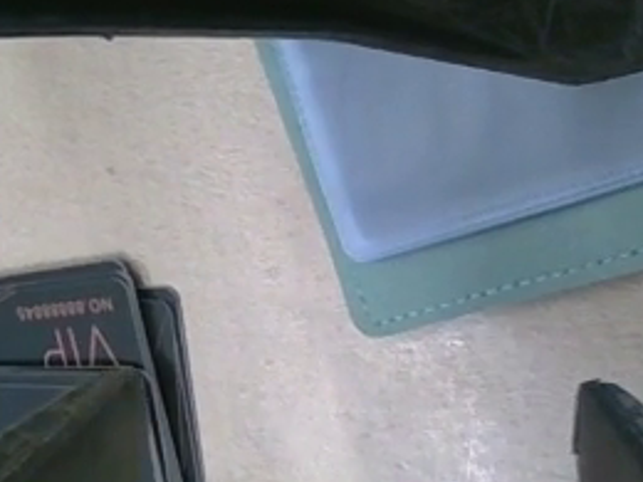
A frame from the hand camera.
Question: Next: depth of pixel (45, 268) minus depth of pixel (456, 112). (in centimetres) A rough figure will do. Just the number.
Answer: 5

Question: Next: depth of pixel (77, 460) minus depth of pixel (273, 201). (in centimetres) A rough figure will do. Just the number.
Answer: -9

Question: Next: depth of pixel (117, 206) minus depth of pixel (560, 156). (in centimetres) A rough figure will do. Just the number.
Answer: 5

